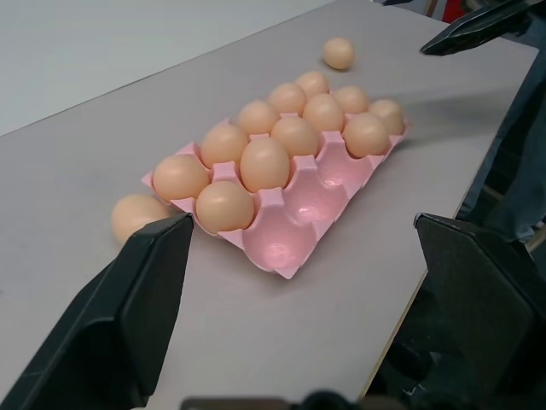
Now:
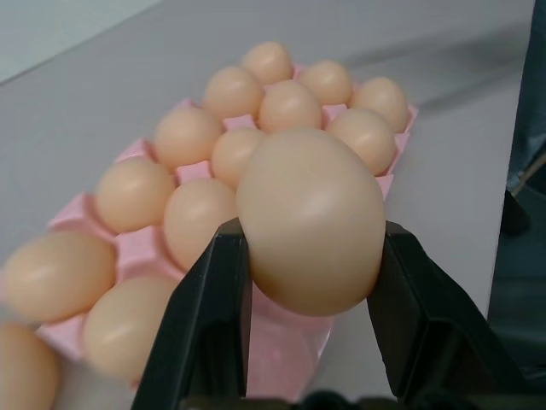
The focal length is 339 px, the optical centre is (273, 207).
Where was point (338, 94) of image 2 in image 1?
[356, 107]
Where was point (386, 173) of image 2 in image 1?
[378, 155]
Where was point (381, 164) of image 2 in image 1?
[376, 149]
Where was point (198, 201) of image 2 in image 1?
[264, 148]
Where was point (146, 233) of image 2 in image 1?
[230, 164]
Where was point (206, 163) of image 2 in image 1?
[267, 134]
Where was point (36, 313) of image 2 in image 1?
[169, 193]
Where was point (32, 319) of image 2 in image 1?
[166, 197]
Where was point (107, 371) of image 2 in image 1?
[207, 223]
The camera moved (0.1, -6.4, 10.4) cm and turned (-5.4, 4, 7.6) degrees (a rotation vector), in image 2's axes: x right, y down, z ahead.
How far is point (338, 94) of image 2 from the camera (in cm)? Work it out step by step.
Same point in image 1: (356, 107)
Lens distortion: small
Without the rotation = (356, 107) rotated by (5.4, -4, -7.6) degrees = (317, 64)
Shift in y = 64 - 94 = -30 px
Pixels from centre = 64 - 207 = -143 px
Depth = (focal length * move down - pixels from centre * move ahead) / shift = (339 * (-6.4) - (-143) * 10.4) / (-30) = (-2169.6 - (-1487.2)) / (-30) = -682.4 / (-30) = 22.7 cm
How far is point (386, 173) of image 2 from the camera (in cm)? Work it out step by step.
Same point in image 1: (378, 155)
Lens distortion: small
Without the rotation = (378, 155) rotated by (5.4, -4, -7.6) degrees = (345, 111)
Shift in y = 111 - 173 = -62 px
Pixels from centre = 111 - 207 = -96 px
Depth = (focal length * move down - pixels from centre * move ahead) / shift = (339 * (-6.4) - (-96) * 10.4) / (-62) = (-2169.6 - (-998.4)) / (-62) = -1171.2 / (-62) = 18.9 cm
